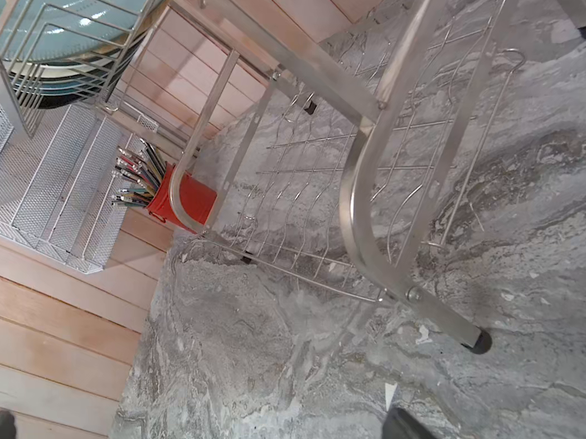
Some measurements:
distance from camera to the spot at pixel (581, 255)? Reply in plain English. Roughly 276 millimetres from the viewpoint.
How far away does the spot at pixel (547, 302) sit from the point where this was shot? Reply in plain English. Its depth is about 276 millimetres.
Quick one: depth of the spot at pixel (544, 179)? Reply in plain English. Roughly 311 millimetres from the viewpoint.
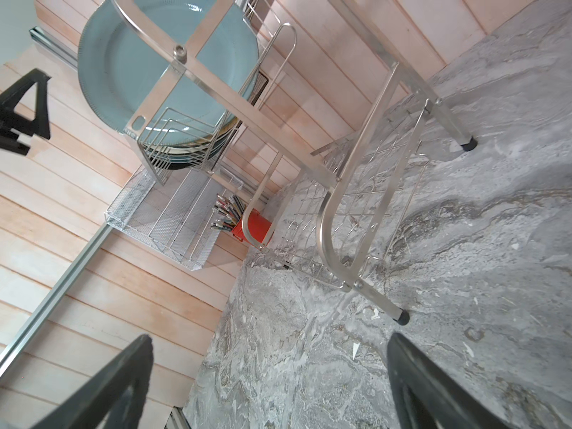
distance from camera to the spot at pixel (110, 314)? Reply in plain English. Roughly 665 millimetres from the viewpoint.
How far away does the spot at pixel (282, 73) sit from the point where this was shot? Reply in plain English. Its depth is about 617 millimetres.
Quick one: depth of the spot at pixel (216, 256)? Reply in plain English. Roughly 871 millimetres from the viewpoint.
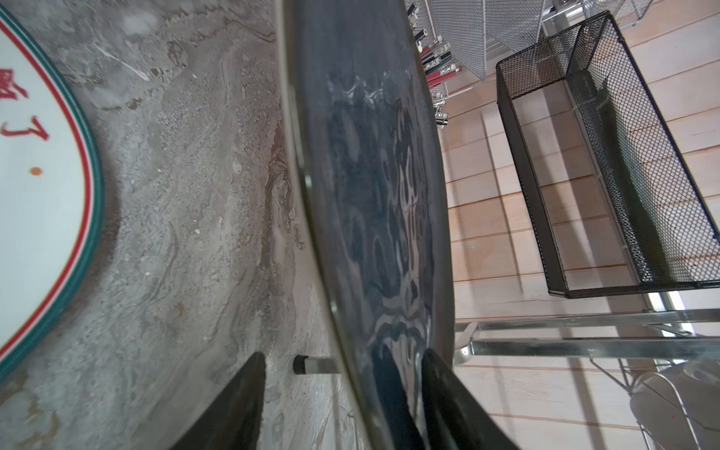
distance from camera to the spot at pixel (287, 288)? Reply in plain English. Roughly 257 millimetres from the viewpoint.
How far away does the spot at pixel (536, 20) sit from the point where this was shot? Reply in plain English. Its depth is about 342 millimetres.
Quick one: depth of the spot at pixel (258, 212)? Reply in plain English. Roughly 245 millimetres from the viewpoint.
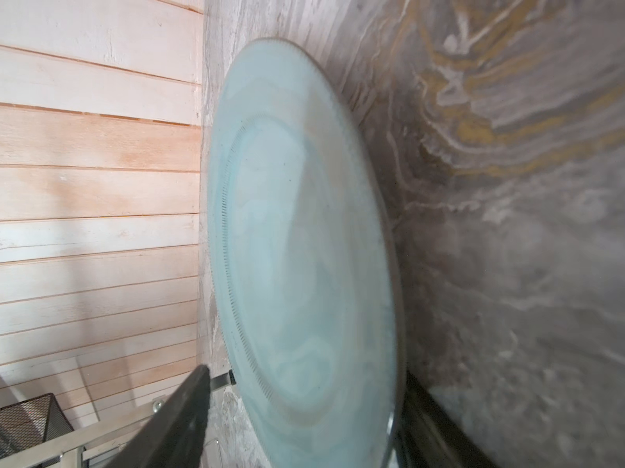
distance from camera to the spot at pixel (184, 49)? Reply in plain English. Roughly 294 millimetres from the viewpoint.
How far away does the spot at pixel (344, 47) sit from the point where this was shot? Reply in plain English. Its depth is about 104 millimetres.
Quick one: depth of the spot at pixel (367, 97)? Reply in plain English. Roughly 97 millimetres from the viewpoint.
